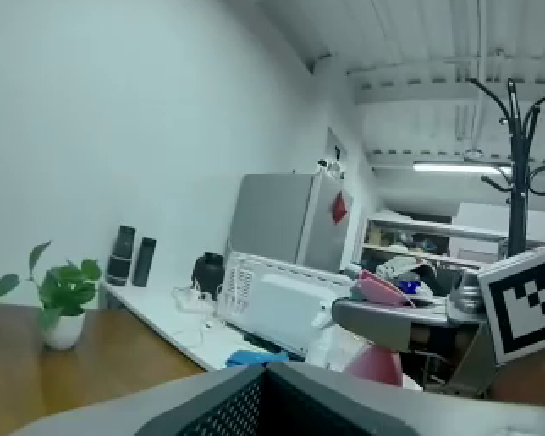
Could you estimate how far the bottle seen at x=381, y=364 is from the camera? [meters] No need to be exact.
0.2
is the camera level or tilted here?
noticeably tilted
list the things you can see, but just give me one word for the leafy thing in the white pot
plant
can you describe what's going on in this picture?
it's a tilted view of a cluttered room with pale walls and a white corrugated ceiling. a small potted plant sits on a wooden surface at the left, with two dark cylindrical containers behind it and a big grey cabinet or fridge farther back. on the right there's a dark coat rack, a black and white marker board and a pile of mixed items.
